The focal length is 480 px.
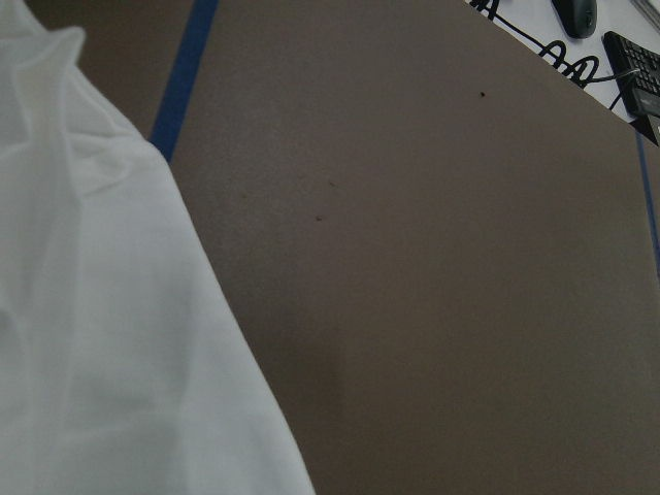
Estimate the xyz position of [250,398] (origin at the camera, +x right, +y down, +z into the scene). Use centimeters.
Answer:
(-3.0, 5.6, 17.4)

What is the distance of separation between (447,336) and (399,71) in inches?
6.18

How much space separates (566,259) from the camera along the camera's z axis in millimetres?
324

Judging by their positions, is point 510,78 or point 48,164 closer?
point 48,164

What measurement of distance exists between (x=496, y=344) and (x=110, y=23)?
0.24m

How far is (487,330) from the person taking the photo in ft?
0.85

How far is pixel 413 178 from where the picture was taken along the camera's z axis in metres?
0.26

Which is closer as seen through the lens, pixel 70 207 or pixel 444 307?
pixel 70 207

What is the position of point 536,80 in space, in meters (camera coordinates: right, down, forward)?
(0.163, -0.131, 0.377)

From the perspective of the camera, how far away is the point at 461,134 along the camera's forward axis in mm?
300

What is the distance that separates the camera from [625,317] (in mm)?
345

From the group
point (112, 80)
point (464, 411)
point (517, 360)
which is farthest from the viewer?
point (517, 360)

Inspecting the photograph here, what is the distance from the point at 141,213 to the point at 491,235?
200 mm

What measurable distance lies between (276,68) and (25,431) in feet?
0.59

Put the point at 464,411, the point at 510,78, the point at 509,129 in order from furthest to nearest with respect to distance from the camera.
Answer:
the point at 510,78, the point at 509,129, the point at 464,411

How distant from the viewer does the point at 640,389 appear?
1.074 feet

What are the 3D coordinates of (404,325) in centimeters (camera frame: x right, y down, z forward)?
(3.5, 3.8, 22.7)

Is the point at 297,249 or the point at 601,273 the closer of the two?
the point at 297,249

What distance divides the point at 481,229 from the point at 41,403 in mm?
232

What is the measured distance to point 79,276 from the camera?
0.509ft

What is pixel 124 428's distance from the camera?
0.491ft

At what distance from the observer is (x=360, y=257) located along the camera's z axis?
225mm

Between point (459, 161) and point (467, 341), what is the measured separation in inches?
4.35
